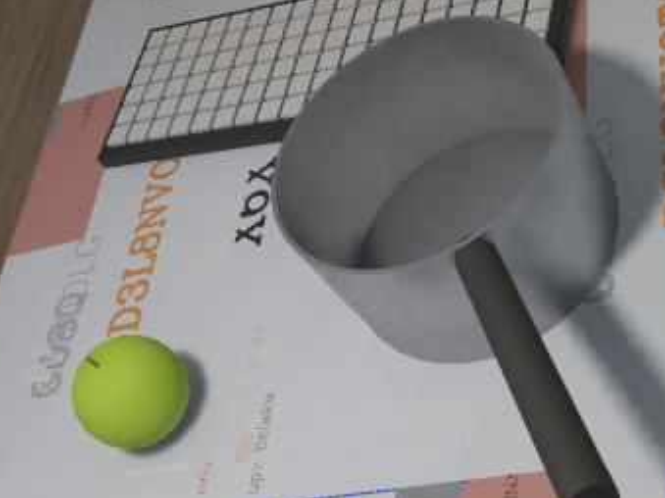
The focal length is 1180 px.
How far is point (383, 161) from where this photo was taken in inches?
28.51

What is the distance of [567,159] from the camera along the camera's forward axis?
578mm

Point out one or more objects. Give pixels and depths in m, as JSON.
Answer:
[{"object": "keyboard", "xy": [305, 40], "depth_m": 0.847}, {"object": "pot", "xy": [436, 181], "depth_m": 0.723}]

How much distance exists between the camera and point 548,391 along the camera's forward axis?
18.36 inches

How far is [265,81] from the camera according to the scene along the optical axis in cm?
84.6
